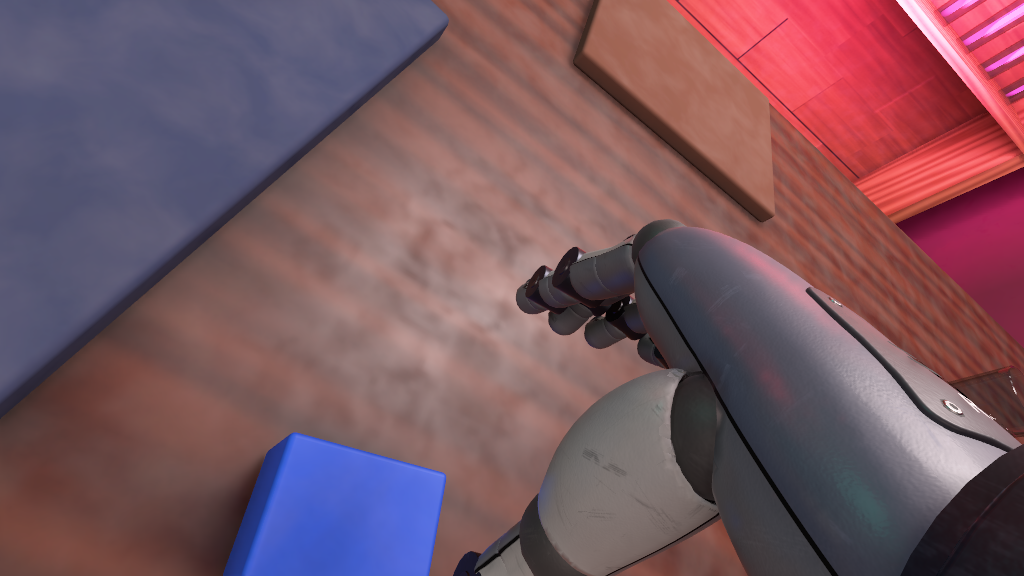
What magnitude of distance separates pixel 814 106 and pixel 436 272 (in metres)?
2.427

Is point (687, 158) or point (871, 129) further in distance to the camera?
point (871, 129)

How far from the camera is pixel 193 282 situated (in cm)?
29.0

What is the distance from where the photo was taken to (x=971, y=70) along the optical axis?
5.735 ft

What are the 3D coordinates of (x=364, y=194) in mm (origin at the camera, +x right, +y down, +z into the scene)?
(-101, -64, 373)

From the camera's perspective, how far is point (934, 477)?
0.066 meters

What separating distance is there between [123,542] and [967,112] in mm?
2852

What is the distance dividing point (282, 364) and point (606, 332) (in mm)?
183

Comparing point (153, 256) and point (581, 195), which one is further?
point (581, 195)

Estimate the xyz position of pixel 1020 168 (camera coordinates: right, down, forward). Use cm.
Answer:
(202.4, -47.6, 216.5)

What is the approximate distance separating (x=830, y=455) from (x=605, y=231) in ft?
1.458

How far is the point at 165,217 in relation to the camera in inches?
10.54

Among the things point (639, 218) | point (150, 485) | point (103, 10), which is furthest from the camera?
point (639, 218)

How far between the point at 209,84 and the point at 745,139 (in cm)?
63.5

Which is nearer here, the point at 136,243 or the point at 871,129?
the point at 136,243

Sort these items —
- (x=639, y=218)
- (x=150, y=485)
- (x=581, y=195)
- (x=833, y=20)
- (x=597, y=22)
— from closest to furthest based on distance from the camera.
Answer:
(x=150, y=485)
(x=581, y=195)
(x=639, y=218)
(x=597, y=22)
(x=833, y=20)

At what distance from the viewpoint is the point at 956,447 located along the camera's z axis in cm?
7.1

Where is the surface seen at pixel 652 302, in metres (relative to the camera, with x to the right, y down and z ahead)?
(0.031, 0.003, 0.118)

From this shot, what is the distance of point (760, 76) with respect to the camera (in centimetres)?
223.6

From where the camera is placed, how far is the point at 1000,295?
1.981 metres

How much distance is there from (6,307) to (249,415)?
0.355 ft

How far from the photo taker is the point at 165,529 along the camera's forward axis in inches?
9.56

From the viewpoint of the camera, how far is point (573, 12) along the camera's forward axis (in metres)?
0.639
